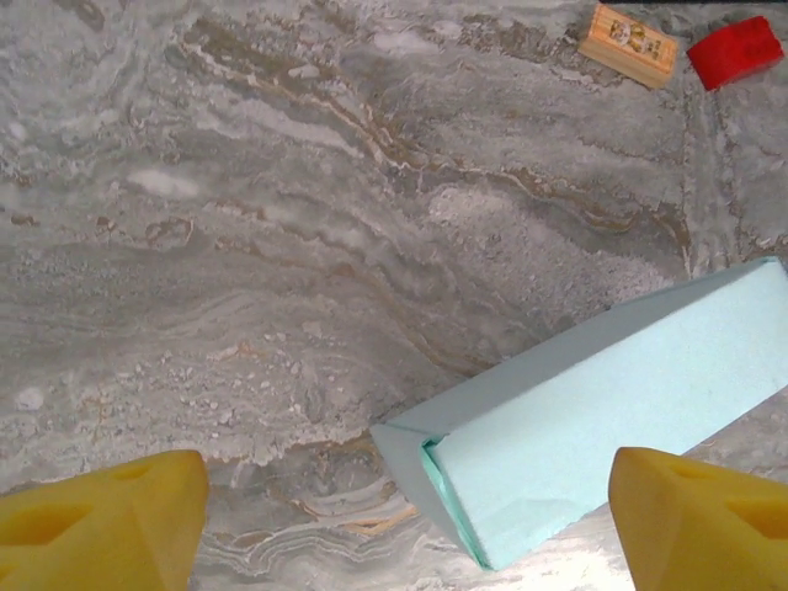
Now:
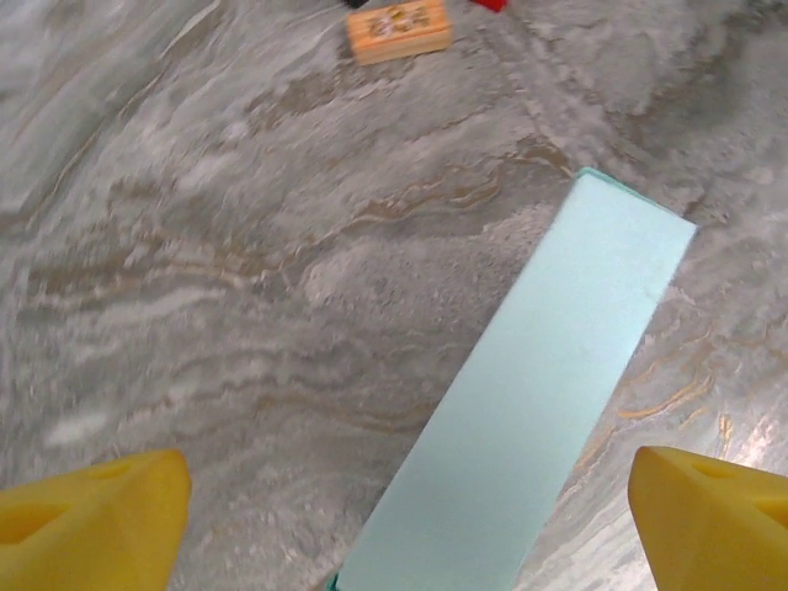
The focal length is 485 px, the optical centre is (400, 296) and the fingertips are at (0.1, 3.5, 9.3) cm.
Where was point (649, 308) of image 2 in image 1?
[769, 391]
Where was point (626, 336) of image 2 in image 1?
[743, 401]
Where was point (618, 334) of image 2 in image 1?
[739, 395]
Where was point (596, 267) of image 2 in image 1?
[749, 335]
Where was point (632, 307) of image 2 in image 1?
[759, 382]
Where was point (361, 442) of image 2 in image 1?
[406, 355]
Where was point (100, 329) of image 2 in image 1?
[235, 111]
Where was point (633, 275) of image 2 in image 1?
[770, 358]
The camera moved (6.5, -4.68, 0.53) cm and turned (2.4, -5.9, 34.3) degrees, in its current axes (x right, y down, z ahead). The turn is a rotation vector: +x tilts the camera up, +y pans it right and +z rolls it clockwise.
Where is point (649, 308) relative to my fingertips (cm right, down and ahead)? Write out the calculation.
Same point in image 1: (769, 391)
Lens distortion: small
Without the rotation = (769, 391) rotated by (-2.4, 5.9, -34.3) degrees = (846, 159)
Disparity in x = 846 − 649 = 197 px
Pixels from centre = 846 − 400 = 446 px
Depth = (focal length × move right − pixels from centre × move ahead) / disparity = (485 × 6.5 − 446 × 0.53) / 197 = (3152.5 − 236.38) / 197 = 2916.12 / 197 = 14.8 cm
Right of the camera = (x − centre x) × depth / focal length = (649 − 400) × 14.8 / 485 = 7.6 cm
Down from the camera = (y − centre y) × depth / focal length = (308 − 296) × 14.8 / 485 = 0.4 cm
Offset = (right, down, depth) − fingertips = (7.6, 0.4, 14.8) − (0.1, 3.5, 9.3) = (7.5, -3.1, 5.5) cm
Between the fingers? no
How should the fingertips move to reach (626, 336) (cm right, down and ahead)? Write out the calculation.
Same point in image 1: (743, 401)
Lens distortion: small
Without the rotation = (743, 401) rotated by (-2.4, 5.9, -34.3) degrees = (828, 185)
Disparity in x = 828 − 626 = 202 px
Pixels from centre = 828 − 400 = 428 px
Depth = (focal length × move right − pixels from centre × move ahead) / disparity = (485 × 6.5 − 428 × 0.53) / 202 = (3152.5 − 226.84) / 202 = 2925.66 / 202 = 14.5 cm
Right of the camera = (x − centre x) × depth / focal length = (626 − 400) × 14.5 / 485 = 6.8 cm
Down from the camera = (y − centre y) × depth / focal length = (336 − 296) × 14.5 / 485 = 1.2 cm
Offset = (right, down, depth) − fingertips = (6.8, 1.2, 14.5) − (0.1, 3.5, 9.3) = (6.7, -2.3, 5.2) cm
Between the fingers? no
